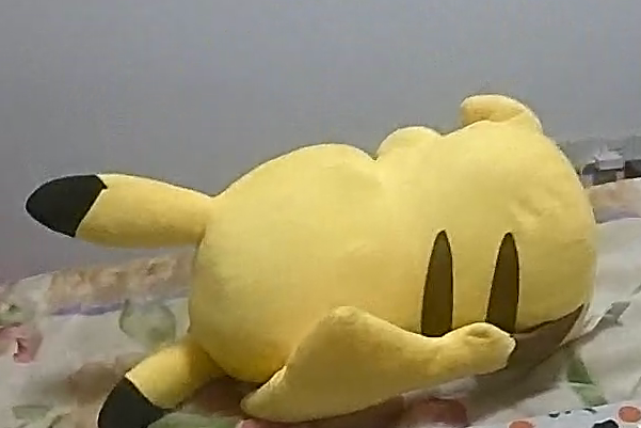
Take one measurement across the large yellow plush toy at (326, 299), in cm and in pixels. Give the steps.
Real size ~ 24.4 cm
Endpoints: (297, 150), (349, 412)
Size in pixels = sqrt((349 - 297)**2 + (412 - 150)**2) = 267 px
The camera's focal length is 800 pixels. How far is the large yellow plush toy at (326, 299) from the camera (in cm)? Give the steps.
Depth = focal length * real size / size in pixels = 800 * 24.4 / 267 = 73.1 cm
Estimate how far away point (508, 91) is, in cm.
178.8
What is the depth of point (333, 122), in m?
1.74
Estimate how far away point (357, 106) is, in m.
1.74
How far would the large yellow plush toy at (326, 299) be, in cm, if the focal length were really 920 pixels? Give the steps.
Depth = focal length * real size / size in pixels = 920 * 24.4 / 267 = 84.1 cm
